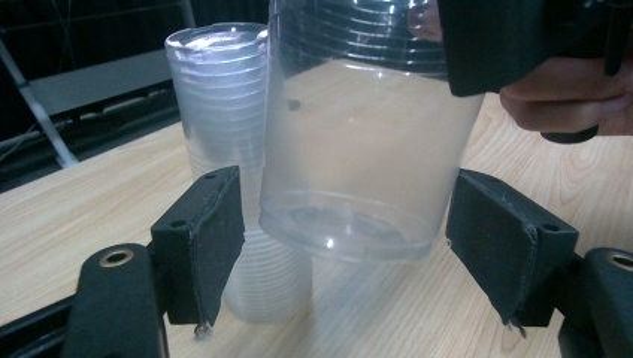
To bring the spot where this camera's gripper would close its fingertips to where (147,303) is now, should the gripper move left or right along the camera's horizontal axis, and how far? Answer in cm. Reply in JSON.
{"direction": "left", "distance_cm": 3.8}

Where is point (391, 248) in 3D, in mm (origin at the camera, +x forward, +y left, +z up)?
(100, -23, -21)

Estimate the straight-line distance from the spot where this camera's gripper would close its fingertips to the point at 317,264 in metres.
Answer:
0.17

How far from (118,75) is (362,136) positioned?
172.5 cm

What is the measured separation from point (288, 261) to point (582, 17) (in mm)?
175

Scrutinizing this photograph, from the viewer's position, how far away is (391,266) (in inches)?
10.41

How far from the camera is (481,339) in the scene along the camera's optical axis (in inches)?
8.43

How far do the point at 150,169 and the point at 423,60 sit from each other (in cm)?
37.9

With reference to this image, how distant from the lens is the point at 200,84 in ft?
0.46

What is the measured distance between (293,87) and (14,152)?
206.6 centimetres

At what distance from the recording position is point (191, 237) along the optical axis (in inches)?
2.67

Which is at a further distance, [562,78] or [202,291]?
[562,78]

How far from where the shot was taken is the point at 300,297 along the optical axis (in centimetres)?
23.3

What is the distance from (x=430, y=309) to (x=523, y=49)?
21.1cm

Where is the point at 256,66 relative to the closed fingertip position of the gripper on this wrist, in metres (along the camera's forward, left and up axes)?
(0.029, 0.036, 0.057)

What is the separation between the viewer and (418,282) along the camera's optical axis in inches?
9.87

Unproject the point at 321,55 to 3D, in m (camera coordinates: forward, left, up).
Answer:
(0.089, -0.001, 0.034)

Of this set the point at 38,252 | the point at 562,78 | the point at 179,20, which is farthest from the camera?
the point at 179,20

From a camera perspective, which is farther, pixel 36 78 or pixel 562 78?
pixel 36 78

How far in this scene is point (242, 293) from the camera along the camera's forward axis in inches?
8.18

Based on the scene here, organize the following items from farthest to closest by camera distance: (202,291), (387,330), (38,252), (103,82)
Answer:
1. (103,82)
2. (38,252)
3. (387,330)
4. (202,291)

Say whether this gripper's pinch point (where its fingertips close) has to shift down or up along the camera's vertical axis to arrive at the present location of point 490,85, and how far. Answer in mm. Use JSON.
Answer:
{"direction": "up", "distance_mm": 26}

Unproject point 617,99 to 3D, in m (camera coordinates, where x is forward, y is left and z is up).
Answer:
(0.149, -0.139, 0.037)

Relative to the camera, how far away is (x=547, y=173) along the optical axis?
35.9 cm

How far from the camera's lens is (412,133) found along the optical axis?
9.4 centimetres

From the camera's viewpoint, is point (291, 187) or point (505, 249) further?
point (291, 187)

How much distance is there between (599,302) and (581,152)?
1.422 feet
